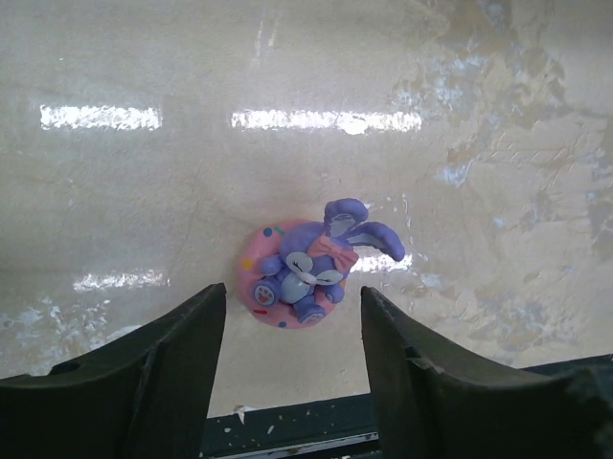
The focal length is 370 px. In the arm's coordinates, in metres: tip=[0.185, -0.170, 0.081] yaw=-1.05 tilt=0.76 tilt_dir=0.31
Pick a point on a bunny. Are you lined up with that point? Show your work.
Bunny: pixel (316, 257)
Where the gripper would land if lowered straight down: (279, 273)
Offset right in the image ≈ 0.015 m
Offset up in the image ≈ 0.011 m
Image right, in the arm's axes = (cos(yaw), sin(yaw)) = (cos(-1.05), sin(-1.05)) = (0.498, -0.867)
Image up, in the arm's axes = (-sin(yaw), cos(yaw)) = (0.867, 0.498)
Move = offset right × image right + offset up × image up = 0.015 × (0.498, -0.867) + 0.011 × (0.867, 0.498) = (0.017, -0.008) m
New position = tip + move = (0.185, -0.170) + (0.017, -0.008) = (0.202, -0.178) m
Length of the move = √(0.017² + (-0.008)²) = 0.019 m
Lined up (within 0.02 m)? 0.019 < 0.02, so yes
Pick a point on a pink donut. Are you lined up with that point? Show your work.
Pink donut: pixel (264, 244)
Where the gripper would land if lowered straight down: (279, 273)
Offset right in the image ≈ -0.006 m
Offset up in the image ≈ 0.014 m
Image right, in the arm's axes = (cos(yaw), sin(yaw)) = (cos(-1.05), sin(-1.05)) = (0.498, -0.867)
Image up, in the arm's axes = (-sin(yaw), cos(yaw)) = (0.867, 0.498)
Move = offset right × image right + offset up × image up = -0.006 × (0.498, -0.867) + 0.014 × (0.867, 0.498) = (0.009, 0.012) m
New position = tip + move = (0.185, -0.170) + (0.009, 0.012) = (0.194, -0.158) m
Length of the move = √(0.009² + 0.012²) = 0.015 m
Lined up (within 0.02 m)? 0.015 < 0.02, so yes
